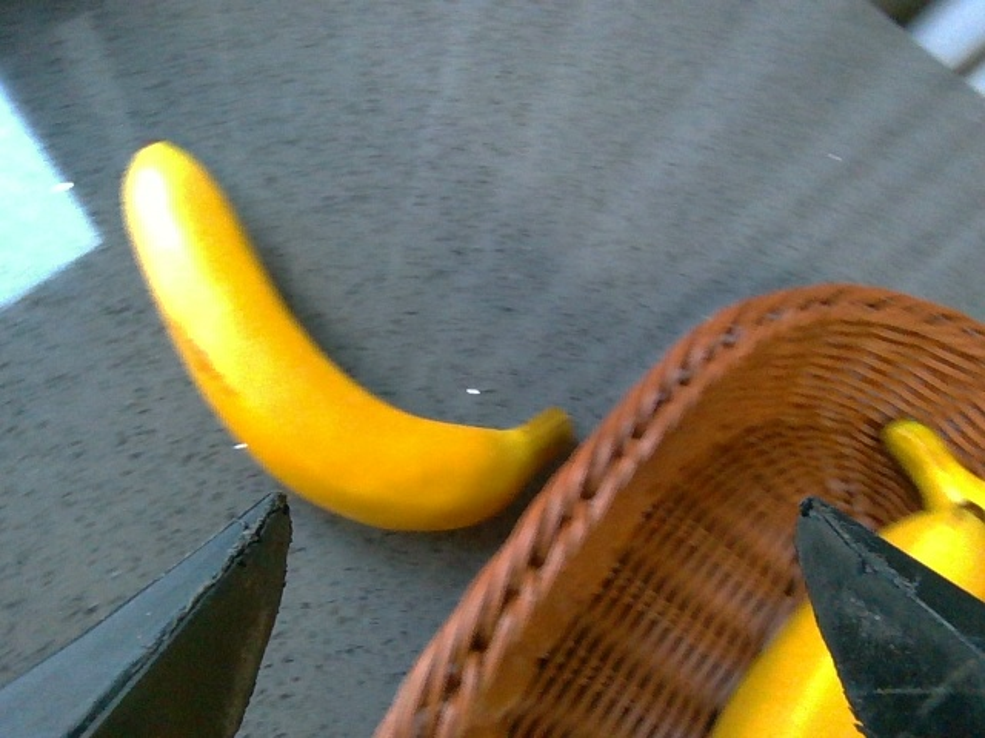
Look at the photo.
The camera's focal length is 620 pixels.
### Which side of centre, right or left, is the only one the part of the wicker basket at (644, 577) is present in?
right

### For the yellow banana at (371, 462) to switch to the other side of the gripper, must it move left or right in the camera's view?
right

